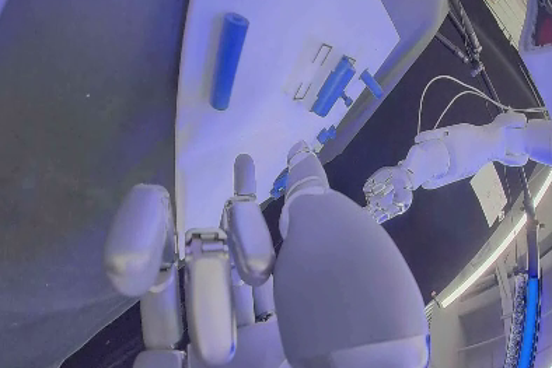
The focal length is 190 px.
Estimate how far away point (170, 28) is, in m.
0.07
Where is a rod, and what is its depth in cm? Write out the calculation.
Location: (229, 59)
Edge pixels: (215, 109), (237, 14)
Apparent size = √((237 - 215)² + (109 - 14)²) = 98 px
Actual size ≈ 5.0 cm
Distance from the camera = focal length · actual size / apparent size = 190 · 5.0 / 98 = 9.7 cm
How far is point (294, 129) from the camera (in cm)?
26.8
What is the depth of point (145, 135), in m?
0.10
